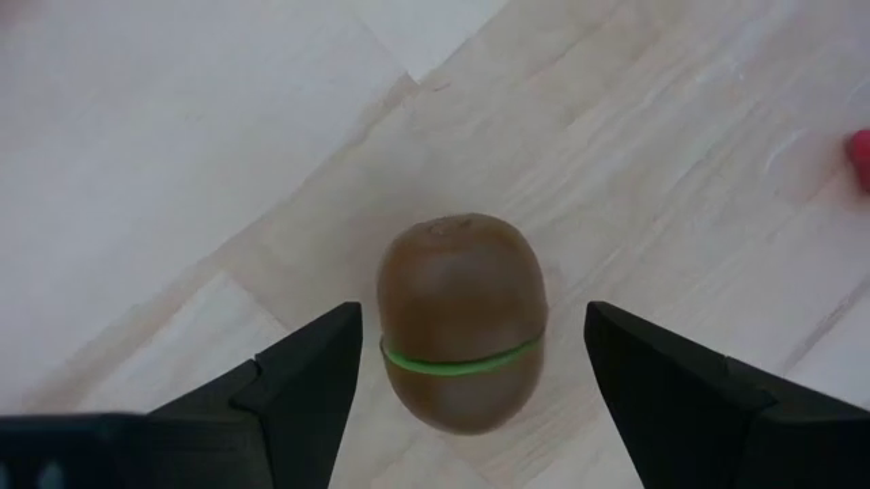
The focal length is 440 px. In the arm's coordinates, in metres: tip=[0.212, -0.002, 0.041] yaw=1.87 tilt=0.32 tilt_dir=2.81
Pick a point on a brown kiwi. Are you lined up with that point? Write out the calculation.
Brown kiwi: pixel (462, 338)
Spot straight below the gripper: (470, 317)
Gap right in the picture ~ -0.003 m
Gap up in the picture ~ -0.005 m
Picture right, in the arm's axes = (cos(yaw), sin(yaw)) = (cos(1.87), sin(1.87)) = (-0.295, 0.956)
Picture up, in the arm's axes = (-sin(yaw), cos(yaw)) = (-0.956, -0.295)
Move = gap right * picture right + gap up * picture up = -0.003 * (-0.295, 0.956) + (-0.005) * (-0.956, -0.295) = (0.006, -0.001) m
Goal = tip + move = (0.212, -0.002) + (0.006, -0.001) = (0.218, -0.003) m
Length of the move = sqrt(0.006**2 + (-0.001)**2) = 0.006 m
Lined up (within 0.02 m)? 0.006 < 0.02, so yes
